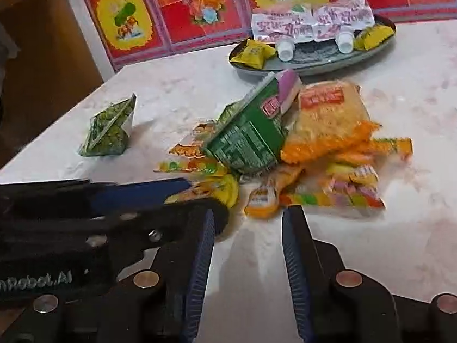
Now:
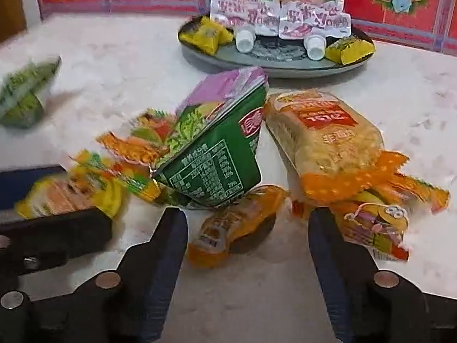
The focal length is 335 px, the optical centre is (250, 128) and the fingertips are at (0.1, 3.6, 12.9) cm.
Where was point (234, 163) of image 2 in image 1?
[263, 138]
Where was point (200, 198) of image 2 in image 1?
[242, 168]
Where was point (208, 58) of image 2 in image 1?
[256, 72]
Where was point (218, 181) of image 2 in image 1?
[253, 153]
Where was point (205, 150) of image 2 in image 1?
[238, 131]
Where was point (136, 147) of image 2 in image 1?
[198, 147]
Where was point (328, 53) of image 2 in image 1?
[356, 45]
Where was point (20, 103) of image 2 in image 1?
[108, 133]
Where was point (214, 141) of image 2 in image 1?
[243, 123]
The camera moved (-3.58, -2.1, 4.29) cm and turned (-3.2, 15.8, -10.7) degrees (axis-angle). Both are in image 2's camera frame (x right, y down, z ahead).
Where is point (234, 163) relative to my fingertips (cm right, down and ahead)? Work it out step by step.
Match in image 1: (263, 138)
Lens distortion: small
Without the rotation = (263, 138) rotated by (3.2, -15.8, 10.7) degrees = (169, 113)
Disparity in x = 169 - 234 = -65 px
Pixels from centre = 169 - 250 = -81 px
Depth = (focal length * move right - pixels from centre * move ahead) / disparity = (335 * (-3.58) - (-81) * 4.29) / (-65) = (-1199.3 - (-347.49)) / (-65) = -851.81 / (-65) = 13.1 cm
Right of the camera = (x - centre x) * depth / focal length = (234 - 250) * 13.1 / 335 = -0.6 cm
Down from the camera = (y - centre y) * depth / focal length = (163 - 128) * 13.1 / 335 = 1.4 cm
Offset = (right, down, depth) - fingertips = (-0.6, 1.4, 13.1) - (0.1, 3.6, 12.9) = (-0.7, -2.2, 0.2) cm
Would the fingertips close on that exact spot? no
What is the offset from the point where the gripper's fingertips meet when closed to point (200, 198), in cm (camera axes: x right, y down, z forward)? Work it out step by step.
Match in image 1: (242, 168)
Lens distortion: small
Without the rotation = (242, 168) rotated by (3.2, -15.8, 10.7) degrees = (141, 139)
Disparity in x = 141 - 200 = -59 px
Pixels from centre = 141 - 250 = -109 px
Depth = (focal length * move right - pixels from centre * move ahead) / disparity = (335 * (-3.58) - (-109) * 4.29) / (-59) = (-1199.3 - (-467.61)) / (-59) = -731.69 / (-59) = 12.4 cm
Right of the camera = (x - centre x) * depth / focal length = (200 - 250) * 12.4 / 335 = -1.9 cm
Down from the camera = (y - centre y) * depth / focal length = (198 - 128) * 12.4 / 335 = 2.6 cm
Offset = (right, down, depth) - fingertips = (-1.9, 2.6, 12.4) - (0.1, 3.6, 12.9) = (-2.0, -1.0, -0.5) cm
Would the fingertips close on that exact spot? maybe
